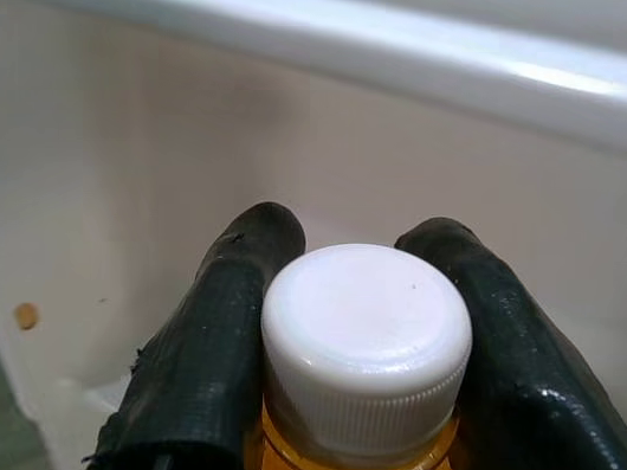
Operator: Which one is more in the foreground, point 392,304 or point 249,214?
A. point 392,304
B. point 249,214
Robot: A. point 392,304
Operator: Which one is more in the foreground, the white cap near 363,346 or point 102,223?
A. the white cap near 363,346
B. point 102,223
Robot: A. the white cap near 363,346
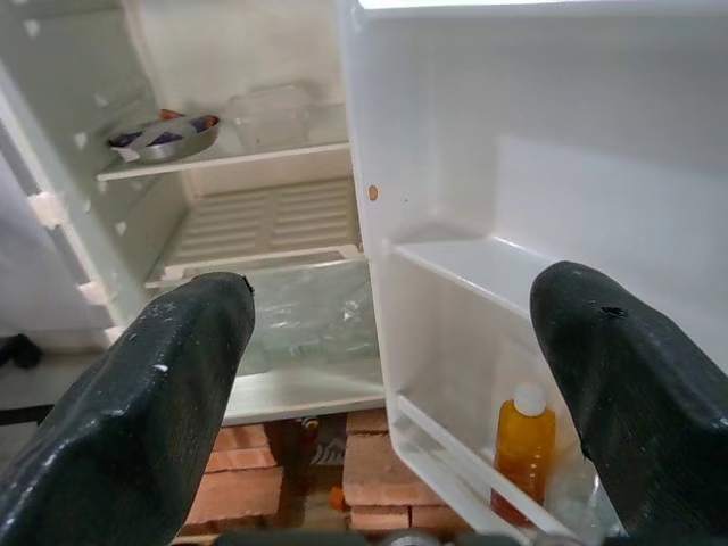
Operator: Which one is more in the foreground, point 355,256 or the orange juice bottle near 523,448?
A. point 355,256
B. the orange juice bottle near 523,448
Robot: B. the orange juice bottle near 523,448
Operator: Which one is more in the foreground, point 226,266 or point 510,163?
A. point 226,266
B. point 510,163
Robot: B. point 510,163
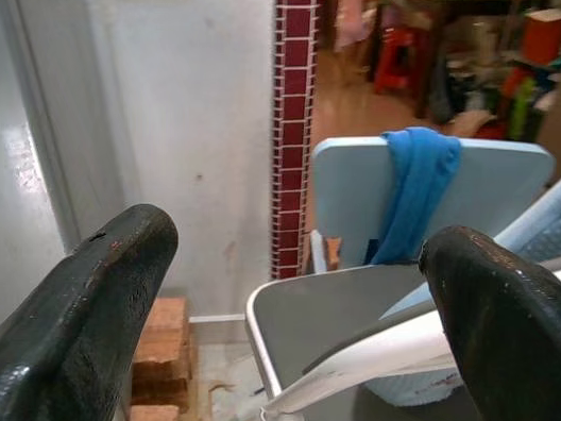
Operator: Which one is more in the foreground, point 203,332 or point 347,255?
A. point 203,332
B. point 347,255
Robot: B. point 347,255
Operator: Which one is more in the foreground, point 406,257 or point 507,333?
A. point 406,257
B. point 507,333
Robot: B. point 507,333
